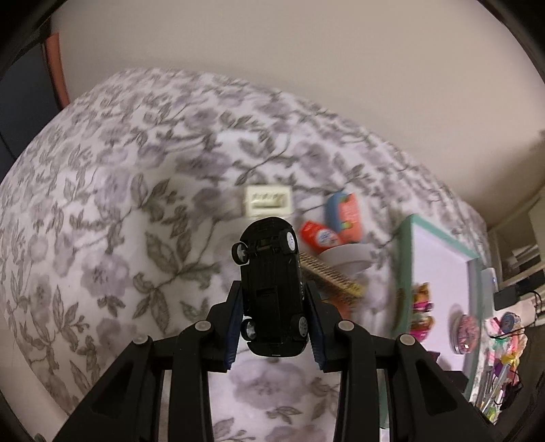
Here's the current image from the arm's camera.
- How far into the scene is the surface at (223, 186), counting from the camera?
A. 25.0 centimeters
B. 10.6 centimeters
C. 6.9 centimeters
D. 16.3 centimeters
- A
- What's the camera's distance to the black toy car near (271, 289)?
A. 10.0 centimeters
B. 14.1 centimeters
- A
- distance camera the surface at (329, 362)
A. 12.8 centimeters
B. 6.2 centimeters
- B
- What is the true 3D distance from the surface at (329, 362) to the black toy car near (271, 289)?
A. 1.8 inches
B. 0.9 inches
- A
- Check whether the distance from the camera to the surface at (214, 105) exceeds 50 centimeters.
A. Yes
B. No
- B
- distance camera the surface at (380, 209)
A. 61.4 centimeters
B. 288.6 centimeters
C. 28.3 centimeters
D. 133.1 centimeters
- C
